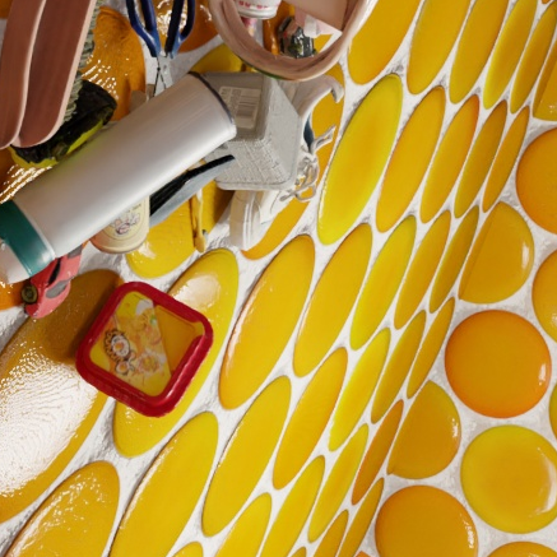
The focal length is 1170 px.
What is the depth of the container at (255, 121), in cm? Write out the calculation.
Edge pixels: (253, 72), (253, 191)
True size ≈ 12.1 cm
Apparent size = 191 - 72 = 119 px
Distance = focal length * true size / apparent size = 1170 * 12.1 / 119 = 119.0 cm
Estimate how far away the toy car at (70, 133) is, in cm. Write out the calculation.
Edge pixels: (22, 166), (103, 87)
True size ≈ 9.0 cm
Apparent size = sqrt((103 - 22)^2 + (166 - 87)^2) = 113 px
Distance = focal length * true size / apparent size = 1170 * 9.0 / 113 = 93.2 cm
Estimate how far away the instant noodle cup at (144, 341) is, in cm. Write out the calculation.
Edge pixels: (172, 296), (112, 398)
True size ≈ 12.1 cm
Apparent size = sqrt((172 - 112)^2 + (398 - 296)^2) = 118 px
Distance = focal length * true size / apparent size = 1170 * 12.1 / 118 = 120.0 cm
